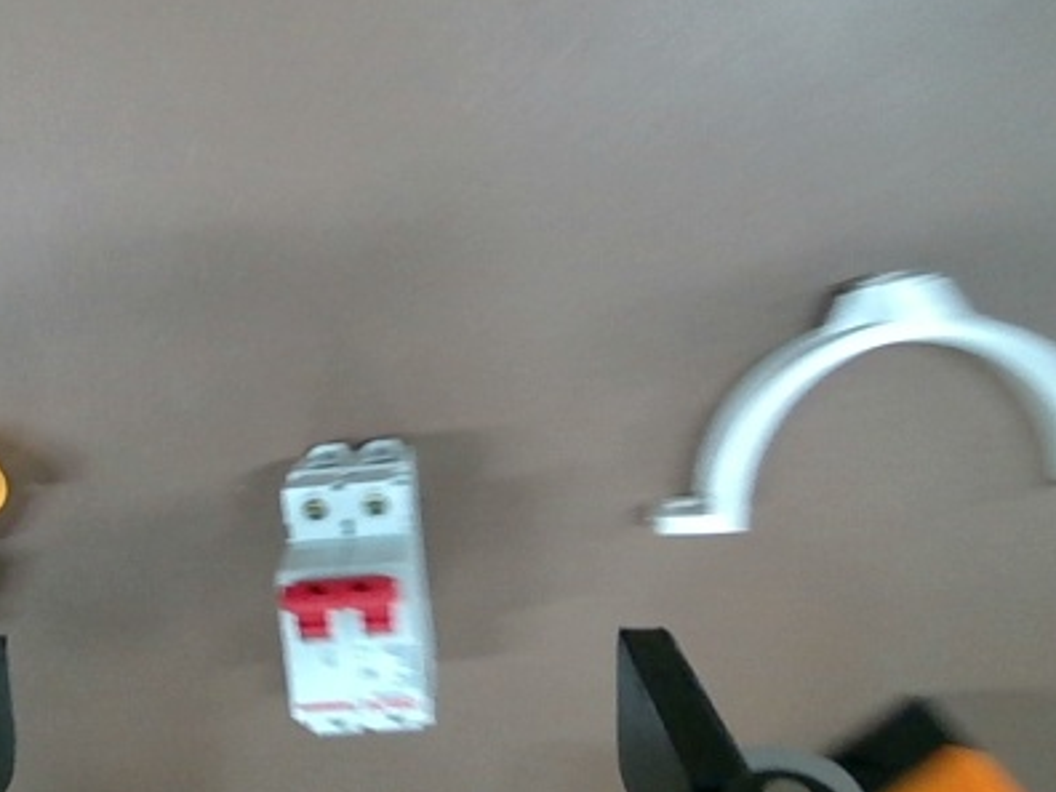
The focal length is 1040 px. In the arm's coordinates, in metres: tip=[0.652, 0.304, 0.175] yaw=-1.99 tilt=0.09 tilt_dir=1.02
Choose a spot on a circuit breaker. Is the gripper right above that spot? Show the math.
Circuit breaker: at (356, 588)
Spot straight below the gripper: (390, 400)
Gap right in the picture ≈ -0.005 m
Gap up in the picture ≈ -0.036 m
Picture right, in the arm's axes = (cos(yaw), sin(yaw)) = (cos(-1.99), sin(-1.99)) = (-0.407, -0.913)
Picture up, in the arm's axes = (-sin(yaw), cos(yaw)) = (0.913, -0.407)
Move = gap right × picture right + gap up × picture up = -0.005 × (-0.407, -0.913) + (-0.036) × (0.913, -0.407) = (-0.031, 0.019) m
Target = tip + move = (0.652, 0.304) + (-0.031, 0.019) = (0.621, 0.323) m
Length of the move = √((-0.031)² + 0.019²) = 0.036 m
Lined up (within 0.02 m)? 0.036 ≥ 0.02, so no
